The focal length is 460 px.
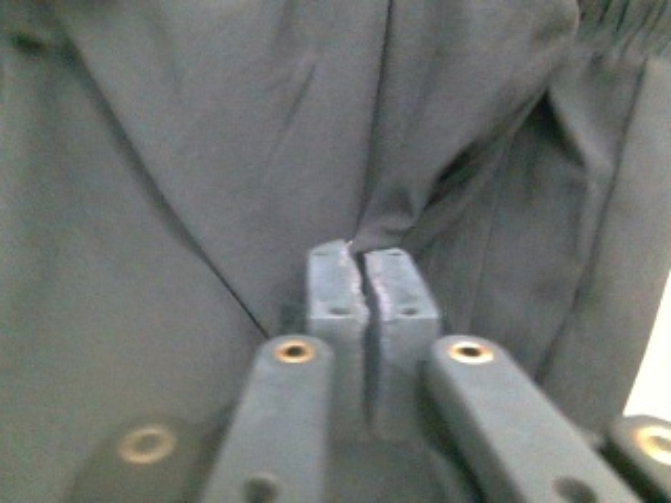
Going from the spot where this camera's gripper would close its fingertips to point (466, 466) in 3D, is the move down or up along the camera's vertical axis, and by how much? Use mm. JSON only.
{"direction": "down", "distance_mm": 22}

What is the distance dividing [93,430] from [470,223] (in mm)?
116

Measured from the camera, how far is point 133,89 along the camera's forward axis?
0.458ft

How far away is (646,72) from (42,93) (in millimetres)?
184

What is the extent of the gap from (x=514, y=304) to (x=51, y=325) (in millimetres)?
125

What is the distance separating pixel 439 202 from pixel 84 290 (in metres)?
0.10

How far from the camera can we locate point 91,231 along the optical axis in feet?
0.44

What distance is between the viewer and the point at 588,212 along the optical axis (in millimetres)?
119

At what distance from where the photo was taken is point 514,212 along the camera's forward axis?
0.13 meters

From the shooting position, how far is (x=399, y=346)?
7.8 cm

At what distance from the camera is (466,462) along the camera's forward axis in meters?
0.06

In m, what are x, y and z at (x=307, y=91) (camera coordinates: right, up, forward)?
(-0.009, 0.049, 0.139)

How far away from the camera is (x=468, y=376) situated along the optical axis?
2.54 inches

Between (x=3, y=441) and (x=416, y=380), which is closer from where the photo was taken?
(x=416, y=380)

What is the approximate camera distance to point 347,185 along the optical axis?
0.434 ft

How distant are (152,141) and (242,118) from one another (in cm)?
2.8

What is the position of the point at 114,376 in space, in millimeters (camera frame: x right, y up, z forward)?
(-59, -34, 119)

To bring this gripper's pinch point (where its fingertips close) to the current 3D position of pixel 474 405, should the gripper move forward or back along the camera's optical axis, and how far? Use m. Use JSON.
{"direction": "back", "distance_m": 0.054}

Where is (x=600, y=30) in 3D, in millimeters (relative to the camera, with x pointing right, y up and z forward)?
(76, 63, 133)

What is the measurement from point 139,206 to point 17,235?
0.113 ft

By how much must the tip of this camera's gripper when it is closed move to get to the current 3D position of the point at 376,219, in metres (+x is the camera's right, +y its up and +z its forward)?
(0.007, 0.015, 0.009)

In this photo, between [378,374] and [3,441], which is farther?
[3,441]

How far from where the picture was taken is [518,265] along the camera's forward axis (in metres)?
0.12

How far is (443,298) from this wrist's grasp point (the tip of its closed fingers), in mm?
29

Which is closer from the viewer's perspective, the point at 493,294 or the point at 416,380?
the point at 416,380
